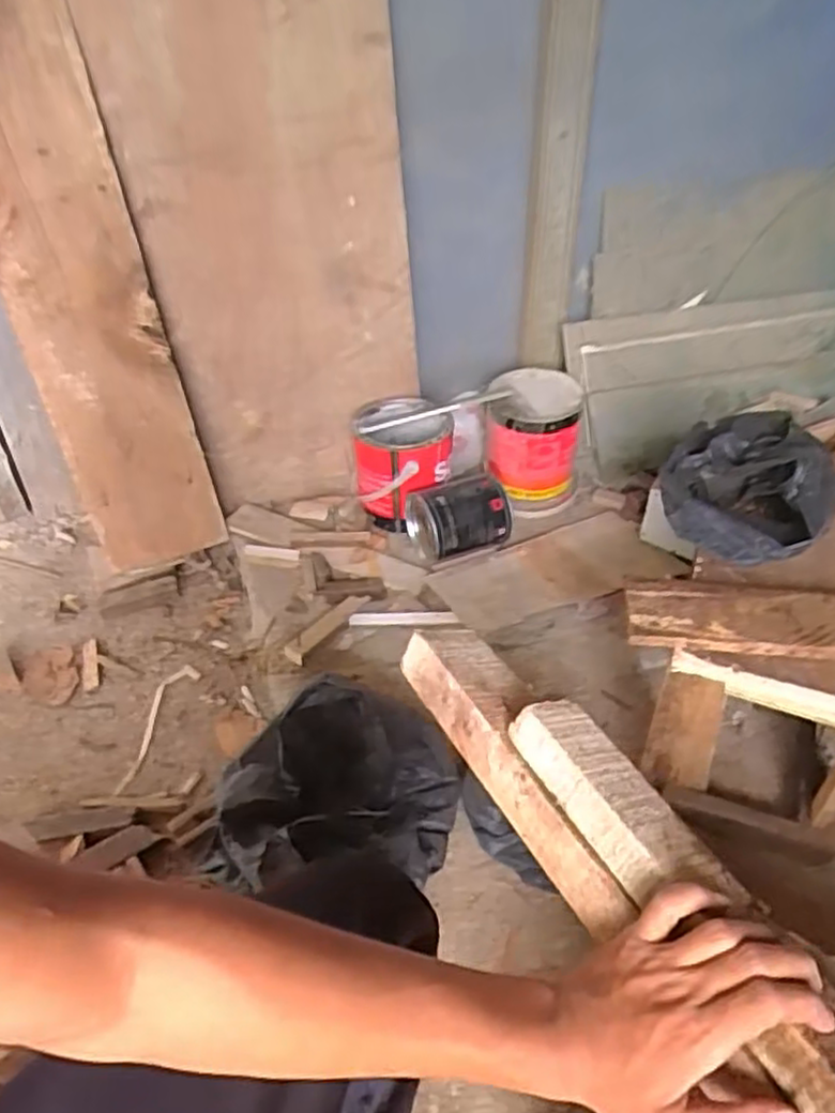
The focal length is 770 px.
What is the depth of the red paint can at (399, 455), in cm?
119.2
